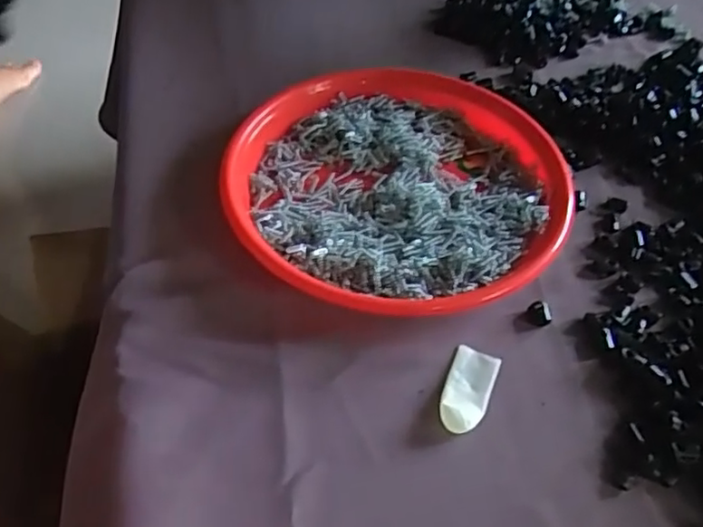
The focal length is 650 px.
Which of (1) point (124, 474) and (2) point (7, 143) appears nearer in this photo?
(1) point (124, 474)

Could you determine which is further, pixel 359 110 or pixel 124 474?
pixel 359 110

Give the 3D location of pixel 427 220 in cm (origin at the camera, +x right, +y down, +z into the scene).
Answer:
(5.1, -2.9, 43.8)

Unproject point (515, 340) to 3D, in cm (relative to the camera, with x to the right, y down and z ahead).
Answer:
(10.1, 4.8, 40.2)

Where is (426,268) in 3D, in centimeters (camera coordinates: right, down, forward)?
(4.8, 0.3, 41.4)

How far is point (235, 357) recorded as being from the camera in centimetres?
38.5

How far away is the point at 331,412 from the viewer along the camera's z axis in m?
0.362

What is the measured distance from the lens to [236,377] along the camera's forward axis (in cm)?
37.8

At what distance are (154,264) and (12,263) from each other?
0.781 meters

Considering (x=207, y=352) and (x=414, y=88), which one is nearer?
(x=207, y=352)

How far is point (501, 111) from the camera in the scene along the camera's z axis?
50.6cm

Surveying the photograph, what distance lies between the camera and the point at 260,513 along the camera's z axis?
332mm

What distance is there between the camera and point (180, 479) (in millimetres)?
344

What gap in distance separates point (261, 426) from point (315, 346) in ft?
0.186

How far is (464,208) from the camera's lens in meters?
0.448

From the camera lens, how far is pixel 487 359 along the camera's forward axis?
0.389 metres

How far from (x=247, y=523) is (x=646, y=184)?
0.365 metres

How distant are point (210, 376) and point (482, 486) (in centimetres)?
16.4

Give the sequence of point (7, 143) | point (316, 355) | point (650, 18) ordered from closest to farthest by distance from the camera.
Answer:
1. point (316, 355)
2. point (650, 18)
3. point (7, 143)

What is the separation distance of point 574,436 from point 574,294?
100mm

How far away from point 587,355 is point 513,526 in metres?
0.118

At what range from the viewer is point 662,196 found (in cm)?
47.4

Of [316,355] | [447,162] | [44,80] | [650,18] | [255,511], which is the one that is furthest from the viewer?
[44,80]
